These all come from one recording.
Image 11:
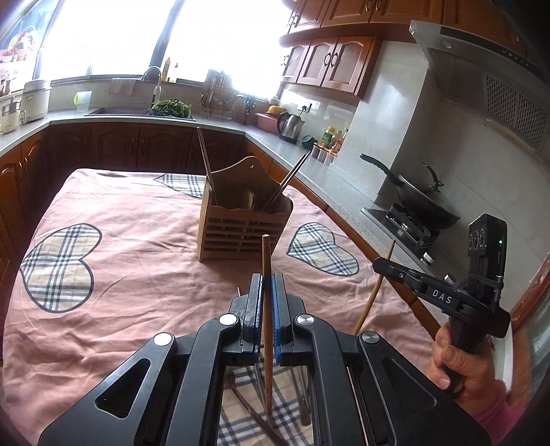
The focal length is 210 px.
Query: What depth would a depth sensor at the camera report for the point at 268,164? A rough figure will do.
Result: 1111 mm
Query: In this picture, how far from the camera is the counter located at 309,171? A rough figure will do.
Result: 942 mm
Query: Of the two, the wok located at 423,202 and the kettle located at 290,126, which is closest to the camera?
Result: The wok
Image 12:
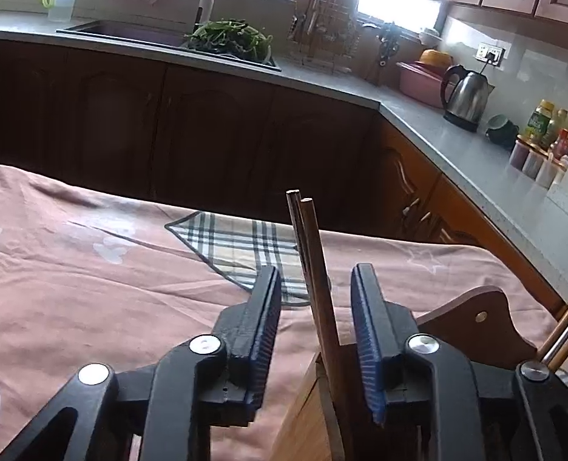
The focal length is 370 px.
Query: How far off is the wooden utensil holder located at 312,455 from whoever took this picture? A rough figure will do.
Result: 144 mm
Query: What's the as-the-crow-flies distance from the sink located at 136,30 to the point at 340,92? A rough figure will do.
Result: 880 mm
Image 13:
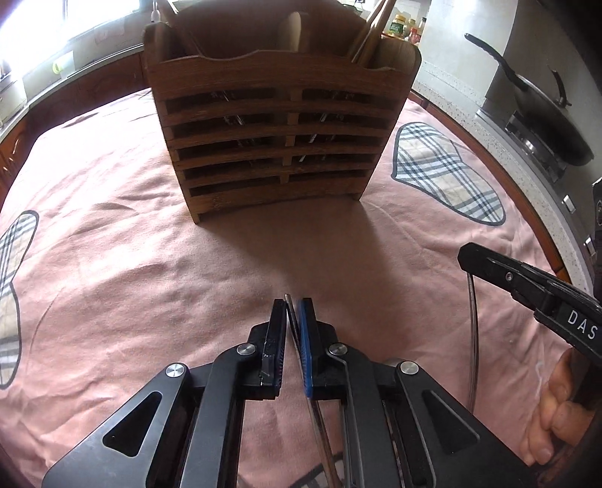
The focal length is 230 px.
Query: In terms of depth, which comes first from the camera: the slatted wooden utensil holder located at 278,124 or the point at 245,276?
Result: The slatted wooden utensil holder located at 278,124
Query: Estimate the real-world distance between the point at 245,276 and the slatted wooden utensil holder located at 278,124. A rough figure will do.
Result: 93 mm
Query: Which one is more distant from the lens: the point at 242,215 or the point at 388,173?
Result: The point at 388,173
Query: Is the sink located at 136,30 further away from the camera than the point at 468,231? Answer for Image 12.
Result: Yes
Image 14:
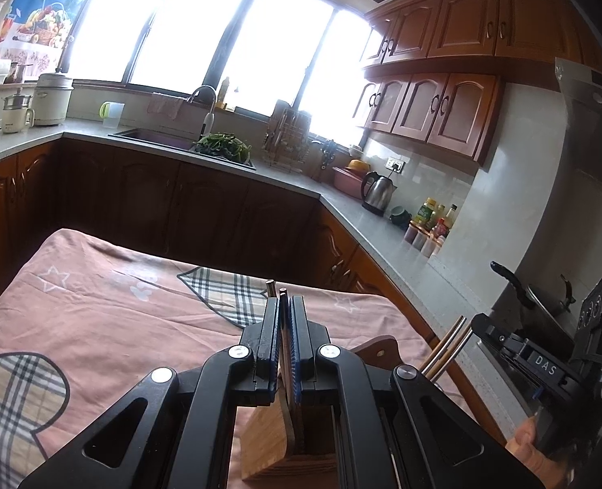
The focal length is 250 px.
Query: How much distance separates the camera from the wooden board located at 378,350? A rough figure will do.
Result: 175 mm
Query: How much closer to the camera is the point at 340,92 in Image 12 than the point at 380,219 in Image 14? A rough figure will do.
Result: 178 mm
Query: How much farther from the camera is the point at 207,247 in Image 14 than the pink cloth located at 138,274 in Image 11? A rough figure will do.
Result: 967 mm
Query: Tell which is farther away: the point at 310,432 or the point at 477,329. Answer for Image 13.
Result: The point at 477,329
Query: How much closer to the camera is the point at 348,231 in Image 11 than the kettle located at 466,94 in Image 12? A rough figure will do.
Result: 568 mm
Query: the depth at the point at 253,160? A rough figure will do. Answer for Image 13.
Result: 138 mm
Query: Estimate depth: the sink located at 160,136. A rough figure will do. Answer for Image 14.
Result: 1221 mm
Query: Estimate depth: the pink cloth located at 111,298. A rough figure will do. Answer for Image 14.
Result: 284 mm
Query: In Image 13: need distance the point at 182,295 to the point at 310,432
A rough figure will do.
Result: 111 mm
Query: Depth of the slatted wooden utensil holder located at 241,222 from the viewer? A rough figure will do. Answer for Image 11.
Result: 348 mm
